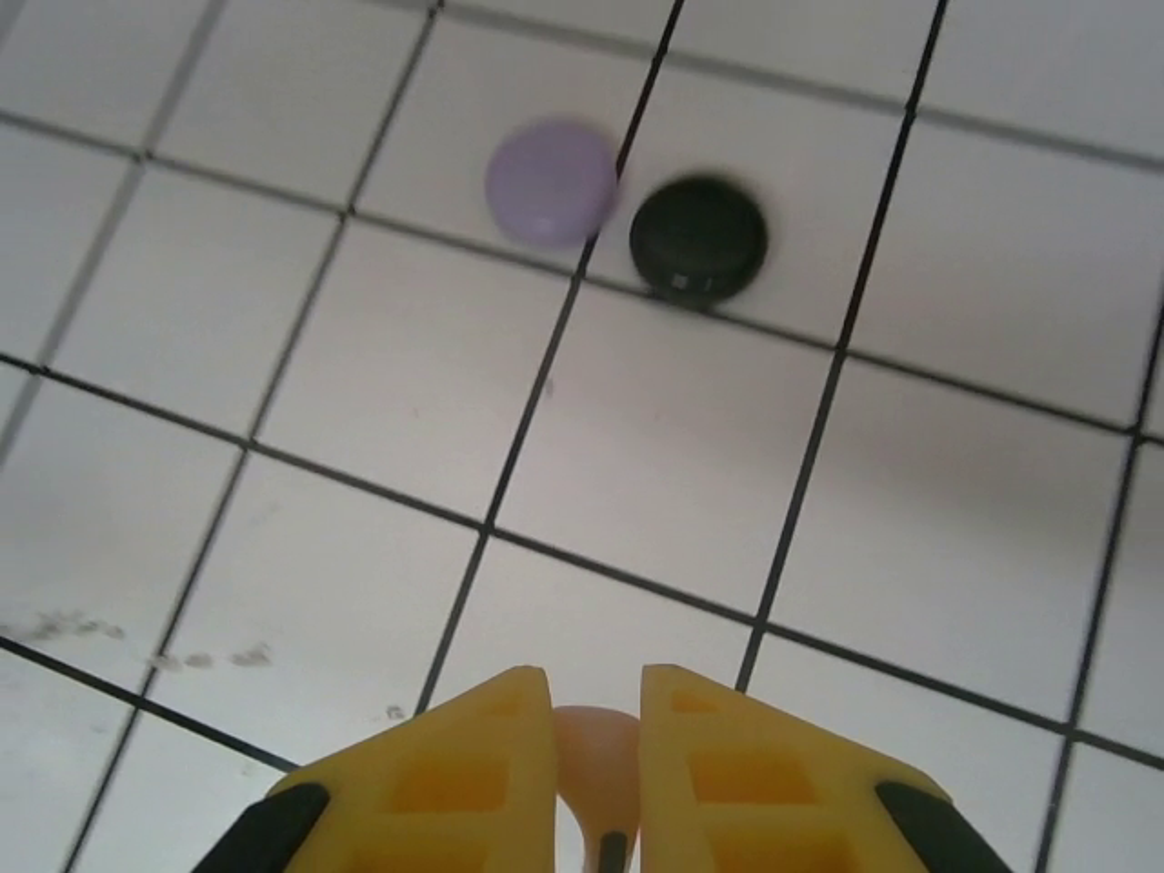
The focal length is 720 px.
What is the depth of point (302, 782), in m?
0.065
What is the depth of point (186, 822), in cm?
24.7
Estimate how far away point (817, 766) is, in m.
0.066
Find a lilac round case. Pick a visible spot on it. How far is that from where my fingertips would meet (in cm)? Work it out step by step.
Where the fingertips would meet: pixel (597, 709), depth ≈ 9.3 cm
Lilac round case: pixel (551, 180), depth ≈ 26.0 cm
Forward = object depth - fingertip depth = 26.0 - 9.3 = 16.7 cm
Right of the fingertips ≈ -1.3 cm
Down from the fingertips ≈ -13.0 cm
Distance = √(forward² + right² + down²) = √(16.7² + (-1.3)² + (-13.0)²) = 21.2 cm
